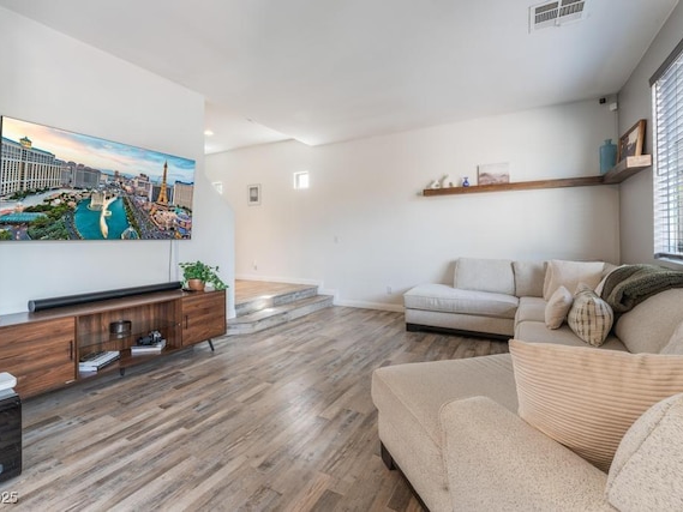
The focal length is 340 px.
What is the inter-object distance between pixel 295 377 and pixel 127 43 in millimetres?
3042

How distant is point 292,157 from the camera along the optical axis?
6.05 metres

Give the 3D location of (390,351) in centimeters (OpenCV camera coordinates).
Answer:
(49, 97, 343)

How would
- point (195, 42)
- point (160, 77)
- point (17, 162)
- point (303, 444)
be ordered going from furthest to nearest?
1. point (160, 77)
2. point (195, 42)
3. point (17, 162)
4. point (303, 444)

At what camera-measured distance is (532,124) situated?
432cm

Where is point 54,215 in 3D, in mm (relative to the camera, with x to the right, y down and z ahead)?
(-2121, -301, 2462)

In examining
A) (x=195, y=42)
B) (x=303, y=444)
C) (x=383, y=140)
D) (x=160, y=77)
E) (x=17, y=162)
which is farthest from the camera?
(x=383, y=140)

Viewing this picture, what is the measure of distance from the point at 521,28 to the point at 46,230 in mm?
3852

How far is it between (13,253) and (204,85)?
227 cm

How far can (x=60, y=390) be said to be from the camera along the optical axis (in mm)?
2494

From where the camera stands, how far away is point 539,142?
4.29 meters

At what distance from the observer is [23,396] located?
6.64 ft

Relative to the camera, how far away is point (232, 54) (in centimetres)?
291

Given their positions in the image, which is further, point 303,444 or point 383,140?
point 383,140

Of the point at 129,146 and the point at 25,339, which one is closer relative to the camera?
the point at 25,339

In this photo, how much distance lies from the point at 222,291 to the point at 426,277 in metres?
2.93

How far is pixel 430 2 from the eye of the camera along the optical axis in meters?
2.31

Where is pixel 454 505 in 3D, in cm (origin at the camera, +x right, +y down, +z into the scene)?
(34, 75, 104)

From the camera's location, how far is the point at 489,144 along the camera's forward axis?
179 inches

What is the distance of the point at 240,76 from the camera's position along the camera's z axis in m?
3.31

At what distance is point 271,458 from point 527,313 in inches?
97.5

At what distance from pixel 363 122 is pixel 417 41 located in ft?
6.43
